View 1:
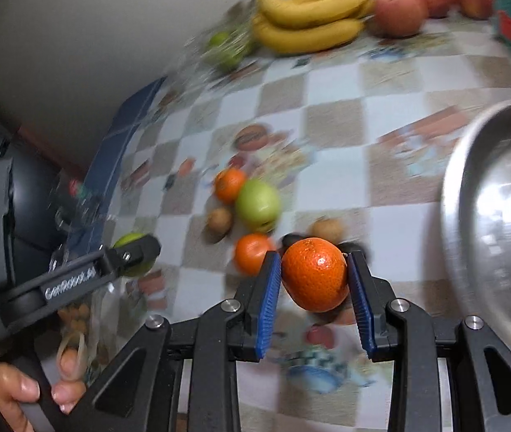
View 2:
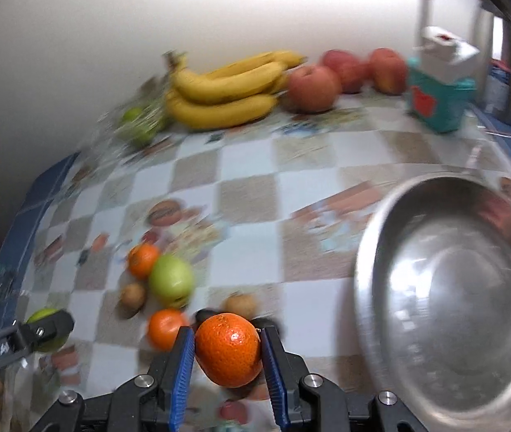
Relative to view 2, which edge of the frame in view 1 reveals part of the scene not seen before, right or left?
left
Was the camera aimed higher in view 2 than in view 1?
yes
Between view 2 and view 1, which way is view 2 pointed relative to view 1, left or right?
right
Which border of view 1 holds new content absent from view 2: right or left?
left
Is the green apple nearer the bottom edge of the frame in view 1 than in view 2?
no
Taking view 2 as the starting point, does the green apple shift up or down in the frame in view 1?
up
